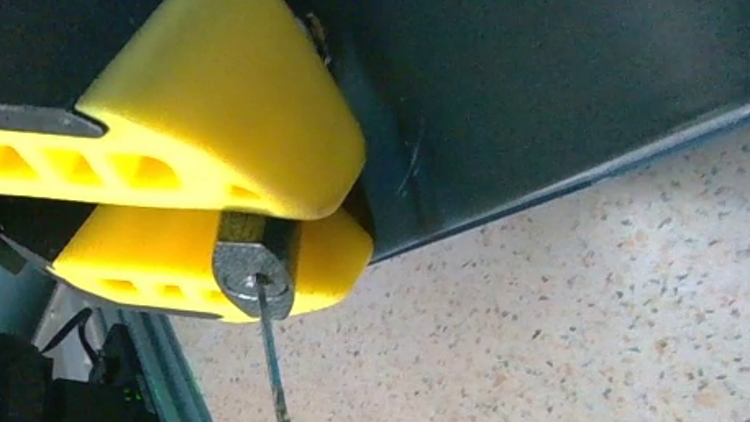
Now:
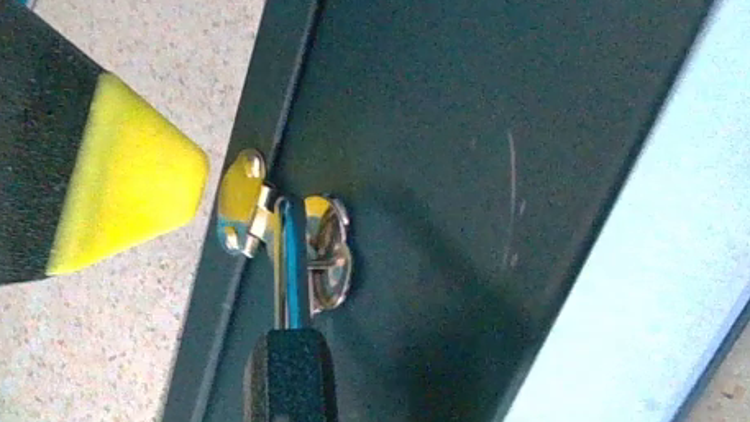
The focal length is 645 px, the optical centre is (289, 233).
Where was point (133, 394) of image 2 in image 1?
hidden
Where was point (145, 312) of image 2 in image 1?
hidden
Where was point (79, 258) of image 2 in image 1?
moved
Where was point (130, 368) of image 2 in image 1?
hidden
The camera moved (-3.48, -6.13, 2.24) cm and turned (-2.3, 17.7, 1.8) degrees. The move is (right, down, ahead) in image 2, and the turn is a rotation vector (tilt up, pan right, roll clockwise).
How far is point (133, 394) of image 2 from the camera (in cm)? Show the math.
Same point in image 1: hidden, so can't triangulate
Estimated depth ≈ 35.3 cm
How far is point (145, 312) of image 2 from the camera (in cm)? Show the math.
Same point in image 1: hidden, so can't triangulate
Estimated depth ≈ 36.0 cm
